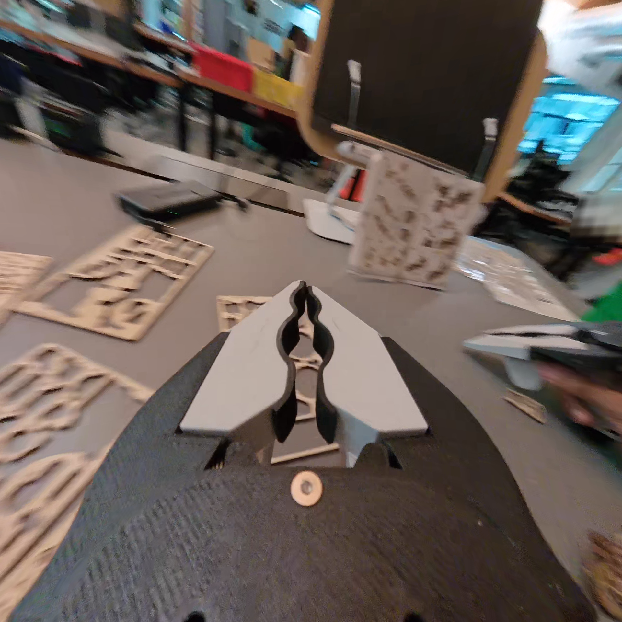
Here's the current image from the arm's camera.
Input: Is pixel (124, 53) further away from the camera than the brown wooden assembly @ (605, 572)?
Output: Yep.
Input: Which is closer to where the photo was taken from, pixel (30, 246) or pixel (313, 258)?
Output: Pixel (30, 246).
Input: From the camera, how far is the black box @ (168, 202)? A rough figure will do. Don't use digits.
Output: Thirty-four centimetres.
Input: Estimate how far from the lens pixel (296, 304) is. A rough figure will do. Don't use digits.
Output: Twelve centimetres.
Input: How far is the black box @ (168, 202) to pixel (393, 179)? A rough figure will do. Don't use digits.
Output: Thirty centimetres.
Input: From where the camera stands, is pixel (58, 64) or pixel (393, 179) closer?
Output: Pixel (393, 179).
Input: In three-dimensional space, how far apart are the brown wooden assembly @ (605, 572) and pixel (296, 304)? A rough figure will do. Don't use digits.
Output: Twenty-six centimetres.
